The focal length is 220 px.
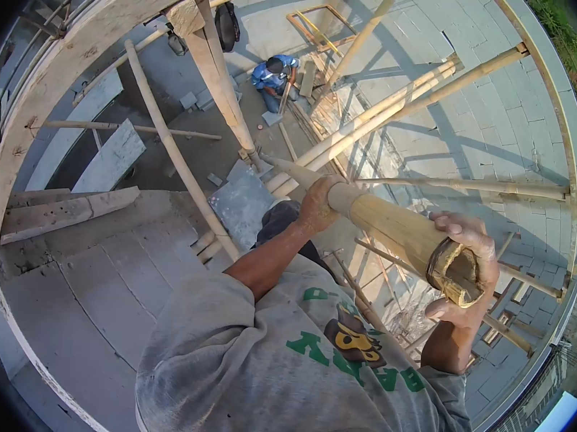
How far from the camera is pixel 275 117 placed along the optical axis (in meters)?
2.476

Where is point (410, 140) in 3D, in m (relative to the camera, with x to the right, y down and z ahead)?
(1.476, -0.922, 2.312)

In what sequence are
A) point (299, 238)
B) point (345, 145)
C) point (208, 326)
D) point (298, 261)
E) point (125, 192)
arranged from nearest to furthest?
point (208, 326), point (299, 238), point (298, 261), point (125, 192), point (345, 145)

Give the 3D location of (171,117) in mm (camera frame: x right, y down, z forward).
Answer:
(-1472, -1226, 2299)

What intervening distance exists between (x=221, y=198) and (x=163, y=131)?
521 mm

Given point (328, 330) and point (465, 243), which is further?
point (328, 330)

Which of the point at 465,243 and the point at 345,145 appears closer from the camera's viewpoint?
the point at 465,243

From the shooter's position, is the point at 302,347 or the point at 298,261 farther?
the point at 298,261

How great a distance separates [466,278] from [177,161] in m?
1.251

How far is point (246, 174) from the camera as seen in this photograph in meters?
1.156

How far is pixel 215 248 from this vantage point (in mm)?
1186

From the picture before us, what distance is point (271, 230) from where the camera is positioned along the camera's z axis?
62.6cm

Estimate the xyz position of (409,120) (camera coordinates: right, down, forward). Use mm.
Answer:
(1380, -1107, 2113)

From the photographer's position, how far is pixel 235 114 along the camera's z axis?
583 mm

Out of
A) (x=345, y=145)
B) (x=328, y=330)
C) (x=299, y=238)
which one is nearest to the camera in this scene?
(x=328, y=330)

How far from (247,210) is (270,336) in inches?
38.25

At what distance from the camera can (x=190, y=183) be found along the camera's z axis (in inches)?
43.24

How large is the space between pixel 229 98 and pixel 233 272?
40.3cm

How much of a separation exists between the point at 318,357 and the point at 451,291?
0.143 meters

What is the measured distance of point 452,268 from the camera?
0.599ft

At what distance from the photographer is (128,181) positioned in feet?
7.099

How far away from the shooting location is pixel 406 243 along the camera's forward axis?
0.680 ft

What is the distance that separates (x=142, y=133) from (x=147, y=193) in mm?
2188
